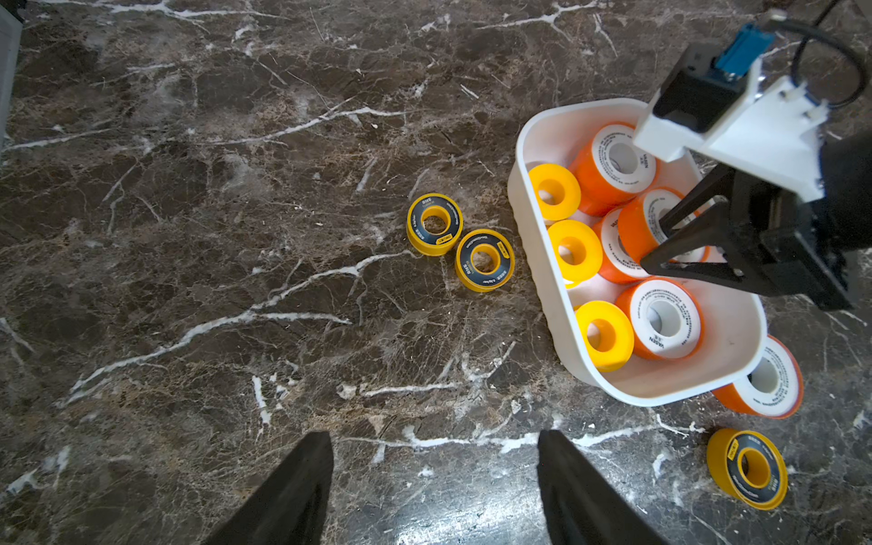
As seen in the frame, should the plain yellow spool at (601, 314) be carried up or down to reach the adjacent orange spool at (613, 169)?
up
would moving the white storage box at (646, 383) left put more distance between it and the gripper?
no
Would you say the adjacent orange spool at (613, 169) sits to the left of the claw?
no
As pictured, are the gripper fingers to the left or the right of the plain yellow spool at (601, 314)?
left
